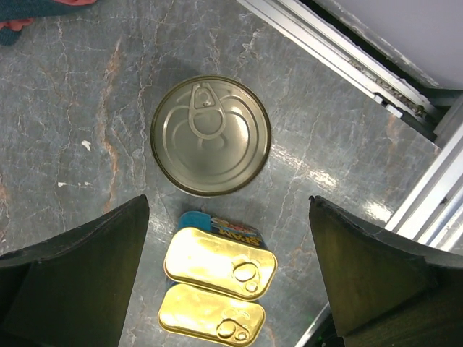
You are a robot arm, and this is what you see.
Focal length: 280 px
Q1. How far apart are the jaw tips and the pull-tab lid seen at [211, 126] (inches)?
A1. 2 in.

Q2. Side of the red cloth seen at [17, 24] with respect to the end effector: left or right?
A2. Left.

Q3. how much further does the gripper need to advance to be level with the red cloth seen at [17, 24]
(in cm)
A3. 16 cm.

